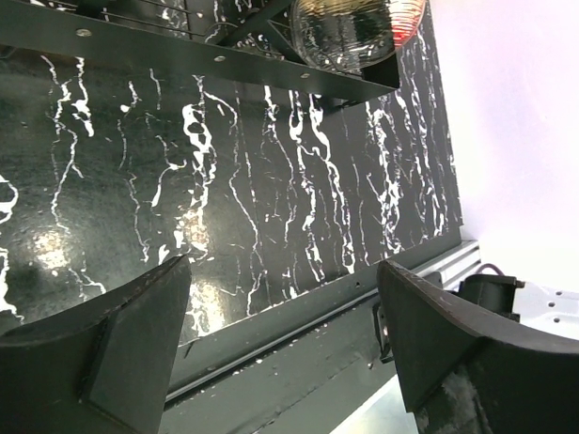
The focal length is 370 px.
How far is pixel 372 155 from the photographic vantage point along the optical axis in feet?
1.717

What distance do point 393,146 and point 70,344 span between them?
55.4 centimetres

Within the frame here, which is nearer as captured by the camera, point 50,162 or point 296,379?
point 50,162

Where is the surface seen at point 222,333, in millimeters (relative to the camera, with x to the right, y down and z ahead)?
(-62, 108, 336)

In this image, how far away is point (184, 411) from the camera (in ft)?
0.970

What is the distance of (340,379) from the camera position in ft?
1.396

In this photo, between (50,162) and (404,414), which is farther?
(404,414)

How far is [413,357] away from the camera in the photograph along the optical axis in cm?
11.1

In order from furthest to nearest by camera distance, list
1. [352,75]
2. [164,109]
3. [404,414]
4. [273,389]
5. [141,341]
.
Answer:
1. [404,414]
2. [352,75]
3. [273,389]
4. [164,109]
5. [141,341]

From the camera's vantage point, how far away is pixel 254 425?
1.111 feet

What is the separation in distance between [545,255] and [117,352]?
2.643ft

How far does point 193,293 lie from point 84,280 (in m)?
0.087

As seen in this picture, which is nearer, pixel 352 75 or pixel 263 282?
pixel 263 282

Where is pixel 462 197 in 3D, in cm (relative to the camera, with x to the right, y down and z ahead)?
(35.6, -4.0, 74.9)

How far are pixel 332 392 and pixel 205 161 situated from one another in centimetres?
29.2

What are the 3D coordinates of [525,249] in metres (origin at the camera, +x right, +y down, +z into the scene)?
(0.465, 0.064, 0.712)

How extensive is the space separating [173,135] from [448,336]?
0.926ft

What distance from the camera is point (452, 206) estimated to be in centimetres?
69.8

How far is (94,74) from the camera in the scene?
0.273 meters

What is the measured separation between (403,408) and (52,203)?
51.1cm

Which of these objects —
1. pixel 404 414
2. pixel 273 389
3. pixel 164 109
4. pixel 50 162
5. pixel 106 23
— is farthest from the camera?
pixel 404 414

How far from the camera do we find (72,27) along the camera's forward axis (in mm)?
213

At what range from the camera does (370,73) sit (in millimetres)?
455
